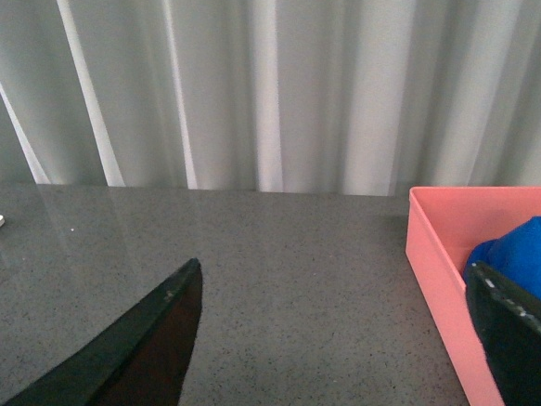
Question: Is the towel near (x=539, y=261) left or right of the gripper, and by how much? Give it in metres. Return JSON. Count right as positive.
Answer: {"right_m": 0.258}

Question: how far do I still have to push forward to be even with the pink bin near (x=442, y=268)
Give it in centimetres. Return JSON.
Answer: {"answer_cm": 22.4}

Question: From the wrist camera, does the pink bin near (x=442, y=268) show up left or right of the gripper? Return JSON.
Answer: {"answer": "right"}

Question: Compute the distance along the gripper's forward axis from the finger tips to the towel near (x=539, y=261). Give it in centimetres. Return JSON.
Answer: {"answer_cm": 23.3}

